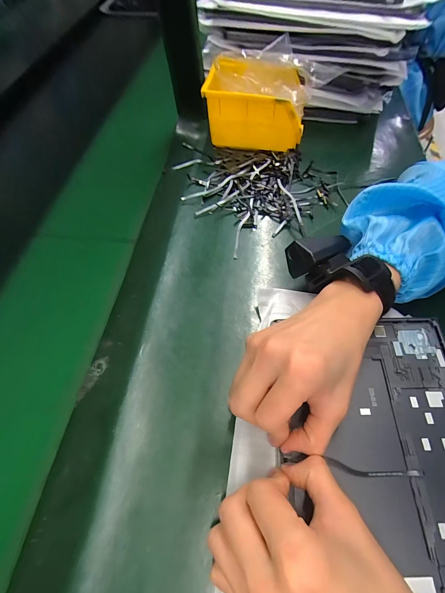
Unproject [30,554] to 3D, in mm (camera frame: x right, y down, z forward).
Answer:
(-128, 175, 175)

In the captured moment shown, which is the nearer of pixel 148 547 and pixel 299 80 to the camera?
pixel 148 547

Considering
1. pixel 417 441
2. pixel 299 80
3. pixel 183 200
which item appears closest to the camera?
pixel 417 441

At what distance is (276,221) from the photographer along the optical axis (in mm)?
361

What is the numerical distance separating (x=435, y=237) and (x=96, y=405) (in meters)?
0.332

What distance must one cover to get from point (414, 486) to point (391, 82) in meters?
0.539

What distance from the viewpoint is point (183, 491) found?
0.642 ft

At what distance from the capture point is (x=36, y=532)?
7.23 inches

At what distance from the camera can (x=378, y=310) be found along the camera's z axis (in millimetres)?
219

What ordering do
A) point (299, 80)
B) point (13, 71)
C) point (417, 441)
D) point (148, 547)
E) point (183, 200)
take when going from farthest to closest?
point (13, 71), point (299, 80), point (183, 200), point (417, 441), point (148, 547)

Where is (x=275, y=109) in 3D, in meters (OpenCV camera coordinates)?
(0.074, -0.239, 0.390)

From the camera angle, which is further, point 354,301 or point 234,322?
point 234,322

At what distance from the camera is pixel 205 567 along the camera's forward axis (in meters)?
0.168

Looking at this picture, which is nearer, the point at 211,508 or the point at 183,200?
the point at 211,508

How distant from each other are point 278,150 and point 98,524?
503 millimetres

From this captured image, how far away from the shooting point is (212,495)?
0.192 metres

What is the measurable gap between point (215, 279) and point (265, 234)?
0.298 ft

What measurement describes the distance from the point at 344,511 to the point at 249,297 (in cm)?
20.1

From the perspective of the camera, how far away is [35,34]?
3.220ft

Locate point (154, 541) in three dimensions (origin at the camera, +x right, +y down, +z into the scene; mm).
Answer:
(-48, 175, 178)

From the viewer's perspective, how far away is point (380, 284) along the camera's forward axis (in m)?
0.222

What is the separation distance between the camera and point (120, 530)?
0.182m

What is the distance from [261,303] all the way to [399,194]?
162 millimetres
